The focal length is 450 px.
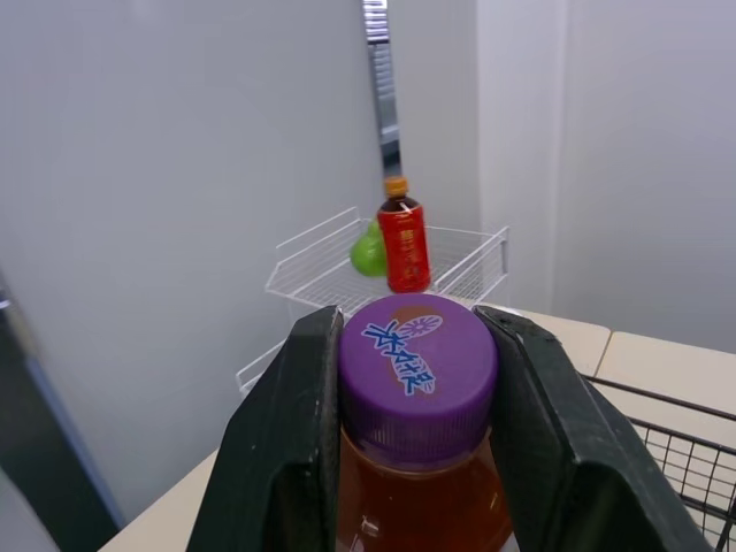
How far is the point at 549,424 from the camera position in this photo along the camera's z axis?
6.4cm

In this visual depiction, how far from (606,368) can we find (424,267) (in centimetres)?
30.4

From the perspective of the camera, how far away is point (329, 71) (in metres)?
0.857

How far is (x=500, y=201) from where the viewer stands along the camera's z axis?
998 millimetres

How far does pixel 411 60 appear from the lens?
2.965ft

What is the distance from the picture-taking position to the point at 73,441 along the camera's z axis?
61.1 cm

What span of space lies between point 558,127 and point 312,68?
0.638m

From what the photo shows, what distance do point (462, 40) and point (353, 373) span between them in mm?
887

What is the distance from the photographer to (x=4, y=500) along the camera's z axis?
0.580m

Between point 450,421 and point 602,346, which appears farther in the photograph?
point 602,346

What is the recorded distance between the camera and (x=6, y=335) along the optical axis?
51.9 centimetres

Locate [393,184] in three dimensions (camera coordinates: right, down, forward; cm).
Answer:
(2.9, -11.2, 55.5)

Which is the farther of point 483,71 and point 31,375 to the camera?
point 483,71

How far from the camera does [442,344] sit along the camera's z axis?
8.3 centimetres

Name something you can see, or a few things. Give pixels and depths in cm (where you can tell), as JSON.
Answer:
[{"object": "red bottle", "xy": [403, 243], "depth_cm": 56.6}, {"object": "white wire rack", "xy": [470, 259]}, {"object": "purple cap", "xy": [416, 362], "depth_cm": 8.0}]

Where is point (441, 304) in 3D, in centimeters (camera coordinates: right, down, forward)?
(1.4, 0.6, 9.3)

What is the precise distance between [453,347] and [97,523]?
2.568 feet
